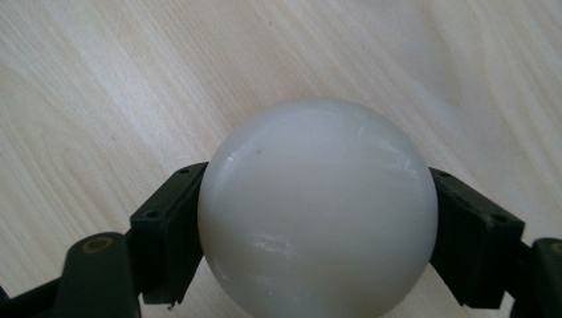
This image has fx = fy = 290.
Query: From where the camera stands, is point x=212, y=289 or the white ball seen at x=318, y=212 closer?
Result: Comparing point x=212, y=289 and the white ball seen at x=318, y=212, the smaller distance from the camera belongs to the white ball seen at x=318, y=212.
Query: Find the distance between point x=232, y=94 and the camera. In mm, please.
Result: In this image, the depth of point x=232, y=94 is roughly 136 millimeters.
Query: What distance is point x=236, y=221 from the camera at? In mm, please.
Result: Measured from the camera, point x=236, y=221 is 73 millimeters away.
